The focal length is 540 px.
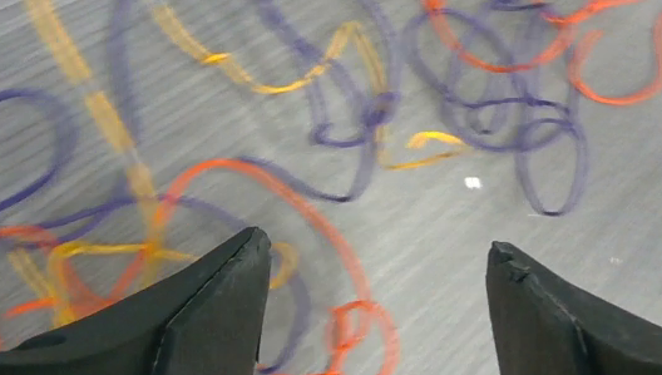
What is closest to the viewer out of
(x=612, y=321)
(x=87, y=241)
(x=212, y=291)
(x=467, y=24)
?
(x=612, y=321)

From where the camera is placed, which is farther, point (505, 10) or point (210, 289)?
point (505, 10)

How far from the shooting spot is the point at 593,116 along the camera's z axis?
0.259 m

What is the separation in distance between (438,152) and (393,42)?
0.162ft

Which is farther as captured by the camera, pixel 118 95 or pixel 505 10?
pixel 505 10

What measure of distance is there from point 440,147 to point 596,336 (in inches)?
6.18

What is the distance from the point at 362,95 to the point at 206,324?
5.28 inches

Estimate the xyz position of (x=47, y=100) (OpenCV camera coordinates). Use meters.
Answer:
(-0.087, -0.027, 0.176)

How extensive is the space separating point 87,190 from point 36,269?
27mm

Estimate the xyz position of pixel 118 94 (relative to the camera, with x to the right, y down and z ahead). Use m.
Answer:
(-0.068, -0.030, 0.183)

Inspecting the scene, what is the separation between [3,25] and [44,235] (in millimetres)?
64

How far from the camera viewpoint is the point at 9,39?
0.567ft

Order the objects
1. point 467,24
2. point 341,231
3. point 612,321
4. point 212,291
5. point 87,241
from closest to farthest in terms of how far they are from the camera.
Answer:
point 612,321
point 212,291
point 87,241
point 341,231
point 467,24

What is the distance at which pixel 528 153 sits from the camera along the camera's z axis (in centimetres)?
24.4

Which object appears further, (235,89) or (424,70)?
(424,70)

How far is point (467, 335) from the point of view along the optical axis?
0.752 feet

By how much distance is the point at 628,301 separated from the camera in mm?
266

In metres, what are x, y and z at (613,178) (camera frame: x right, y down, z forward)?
(0.145, -0.004, 0.264)

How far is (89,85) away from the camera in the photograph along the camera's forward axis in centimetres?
18.0

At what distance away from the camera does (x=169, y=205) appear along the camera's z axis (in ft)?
0.617

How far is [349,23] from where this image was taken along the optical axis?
21.3 cm

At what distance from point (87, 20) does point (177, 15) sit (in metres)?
0.028

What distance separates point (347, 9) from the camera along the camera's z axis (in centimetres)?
21.3
